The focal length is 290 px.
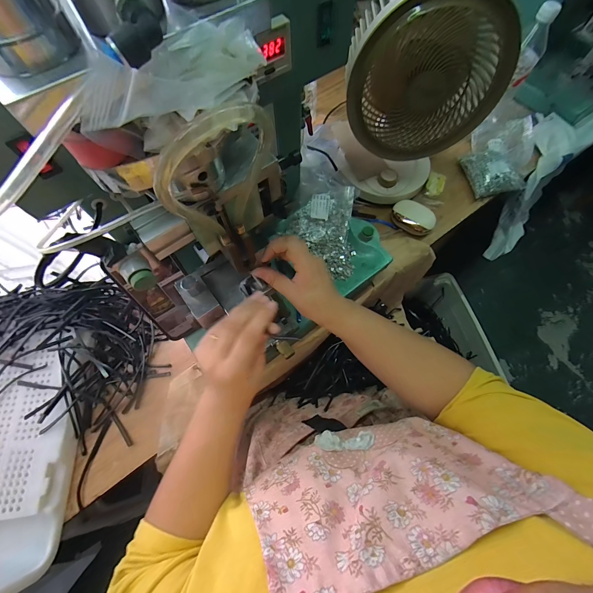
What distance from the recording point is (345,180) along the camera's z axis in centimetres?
57.4

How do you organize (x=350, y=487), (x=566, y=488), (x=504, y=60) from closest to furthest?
(x=566, y=488) < (x=350, y=487) < (x=504, y=60)

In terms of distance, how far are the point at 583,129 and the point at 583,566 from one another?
3.051 ft

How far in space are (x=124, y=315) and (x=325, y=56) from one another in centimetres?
48.7

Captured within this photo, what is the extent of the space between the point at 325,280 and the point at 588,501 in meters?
0.26

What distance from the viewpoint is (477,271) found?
1.44 m

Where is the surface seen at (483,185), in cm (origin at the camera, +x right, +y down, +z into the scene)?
(39.7, -23.5, 60.7)

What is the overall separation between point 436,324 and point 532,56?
0.84 metres

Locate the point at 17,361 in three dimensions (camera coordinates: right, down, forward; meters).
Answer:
(-0.450, 0.105, 0.462)

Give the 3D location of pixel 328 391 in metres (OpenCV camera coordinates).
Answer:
(0.063, 0.188, 0.567)

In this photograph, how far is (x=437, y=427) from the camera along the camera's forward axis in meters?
0.32

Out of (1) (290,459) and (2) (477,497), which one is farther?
(1) (290,459)

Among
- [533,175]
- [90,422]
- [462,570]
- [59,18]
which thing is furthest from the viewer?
[533,175]

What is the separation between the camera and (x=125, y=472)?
428 mm

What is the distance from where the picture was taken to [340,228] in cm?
50.2

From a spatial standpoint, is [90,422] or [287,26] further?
[90,422]

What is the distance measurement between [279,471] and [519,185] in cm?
72.5

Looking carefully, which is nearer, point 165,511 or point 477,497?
point 477,497

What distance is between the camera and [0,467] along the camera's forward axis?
0.41 metres

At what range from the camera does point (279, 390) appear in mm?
629

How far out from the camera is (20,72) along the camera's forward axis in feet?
0.40

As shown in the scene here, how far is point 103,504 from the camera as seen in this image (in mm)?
751

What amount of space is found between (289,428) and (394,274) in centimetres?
34.1
